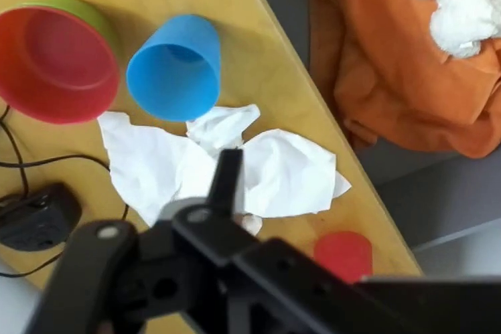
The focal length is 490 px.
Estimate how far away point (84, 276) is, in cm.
9.3
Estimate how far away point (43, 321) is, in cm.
8.3
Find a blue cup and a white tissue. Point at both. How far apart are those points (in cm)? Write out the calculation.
Blue cup: pixel (175, 64), depth ≈ 47.5 cm
White tissue: pixel (163, 163), depth ≈ 53.2 cm
Difference across the image ≈ 10.5 cm
Depth difference = 53.2 - 47.5 = 5.7 cm
Distance = sqrt(difference across the image^2 + depth difference^2) = sqrt(10.5^2 + 5.7^2) = 11.9 cm
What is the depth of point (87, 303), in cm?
8.6
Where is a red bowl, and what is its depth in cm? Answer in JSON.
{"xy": [50, 69], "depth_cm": 48.0}
